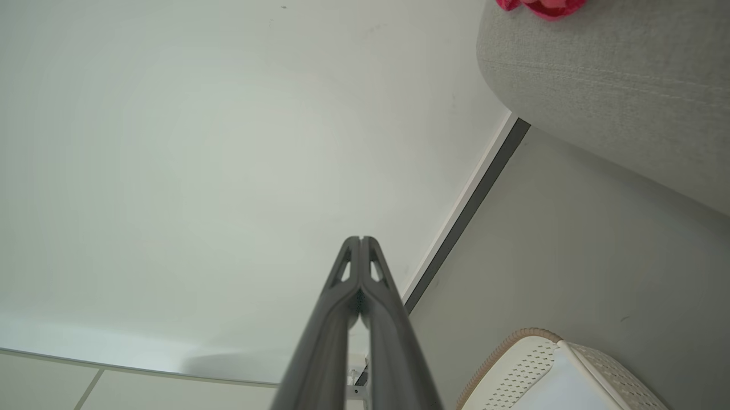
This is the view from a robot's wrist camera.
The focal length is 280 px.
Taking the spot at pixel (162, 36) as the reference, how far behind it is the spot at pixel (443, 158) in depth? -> Around 19.3 centimeters.
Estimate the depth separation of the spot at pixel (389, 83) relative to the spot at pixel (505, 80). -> Around 26.4 centimeters.
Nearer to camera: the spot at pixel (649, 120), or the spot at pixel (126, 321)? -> The spot at pixel (649, 120).
